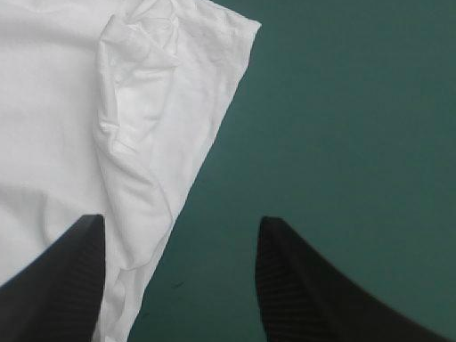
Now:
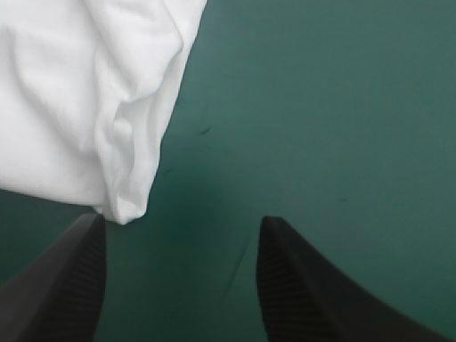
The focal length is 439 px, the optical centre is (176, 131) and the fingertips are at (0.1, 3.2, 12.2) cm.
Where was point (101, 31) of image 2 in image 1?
[113, 207]
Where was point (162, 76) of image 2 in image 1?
[153, 251]
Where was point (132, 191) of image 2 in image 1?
[116, 331]
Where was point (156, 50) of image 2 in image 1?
[151, 230]
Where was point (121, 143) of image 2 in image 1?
[116, 302]
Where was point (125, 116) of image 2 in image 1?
[121, 279]
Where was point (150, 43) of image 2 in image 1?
[148, 224]
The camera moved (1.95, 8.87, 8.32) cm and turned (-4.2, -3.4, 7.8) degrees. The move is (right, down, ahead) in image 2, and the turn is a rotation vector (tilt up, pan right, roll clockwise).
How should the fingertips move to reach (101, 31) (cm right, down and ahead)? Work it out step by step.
In image 1: (113, 207)
Lens distortion: small
Corrected for the turn = (113, 207) rotated by (4.2, 3.4, -7.8) degrees = (148, 180)
Disparity in y = 180 - 31 = 149 px
Pixels from centre = 180 - 131 = 49 px
Depth = (focal length · move down - pixels from centre · move ahead) / disparity = (439 · 8.87 - 49 · 8.32) / 149 = (3893.93 - 407.68) / 149 = 3486.25 / 149 = 23.4 cm
Right of the camera = (x - centre x) · depth / focal length = (101 - 176) · 23.4 / 439 = -4.0 cm
Down from the camera = (y - centre y) · depth / focal length = (31 - 131) · 23.4 / 439 = -5.3 cm
From the fingertips = (right, down, depth) - fingertips = (-4.0, -5.3, 23.4) - (0.1, 3.2, 12.2) = (-4.1, -8.5, 11.2) cm
Between the fingers? no
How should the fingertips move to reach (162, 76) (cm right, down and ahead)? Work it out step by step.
In image 1: (153, 251)
Lens distortion: small
Corrected for the turn = (153, 251) rotated by (4.2, 3.4, -7.8) degrees = (193, 217)
Disparity in y = 217 - 76 = 141 px
Pixels from centre = 217 - 131 = 86 px
Depth = (focal length · move down - pixels from centre · move ahead) / disparity = (439 · 8.87 - 86 · 8.32) / 141 = (3893.93 - 715.52) / 141 = 3178.41 / 141 = 22.5 cm
Right of the camera = (x - centre x) · depth / focal length = (162 - 176) · 22.5 / 439 = -0.7 cm
Down from the camera = (y - centre y) · depth / focal length = (76 - 131) · 22.5 / 439 = -2.8 cm
From the fingertips = (right, down, depth) - fingertips = (-0.7, -2.8, 22.5) - (0.1, 3.2, 12.2) = (-0.8, -6.0, 10.3) cm
Between the fingers? no
